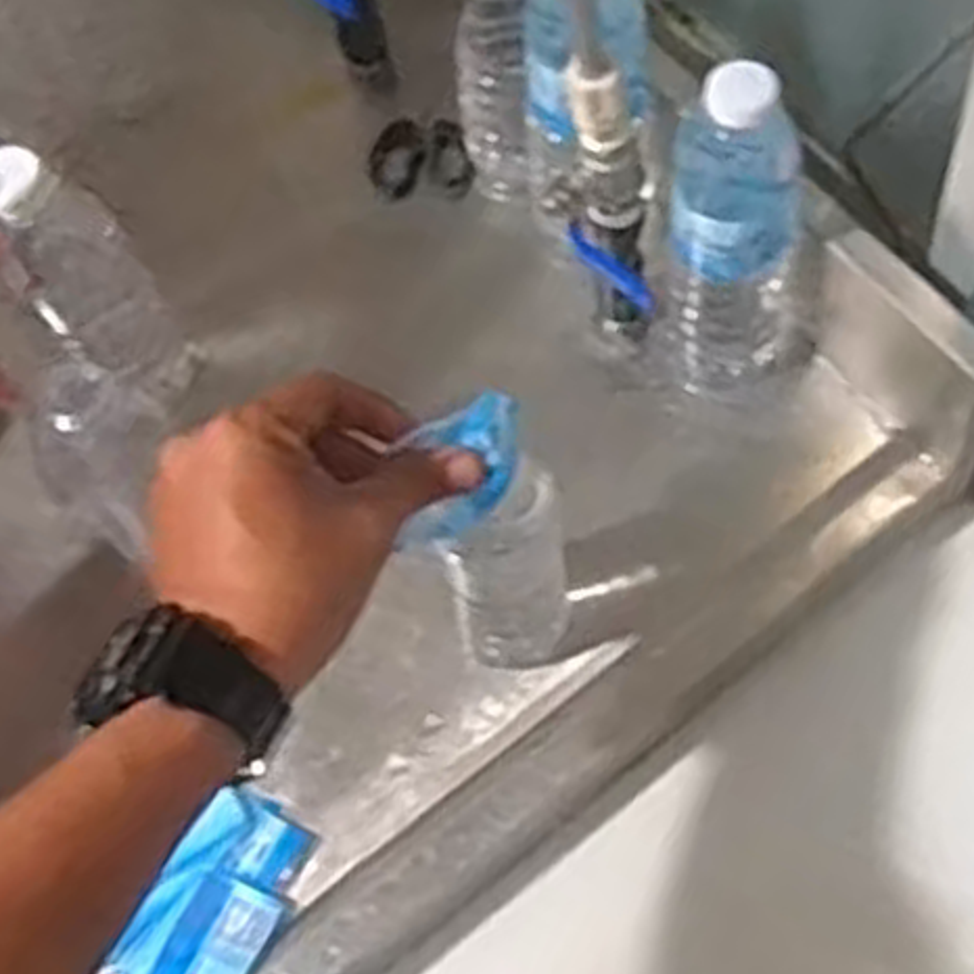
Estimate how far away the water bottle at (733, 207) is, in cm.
76.8
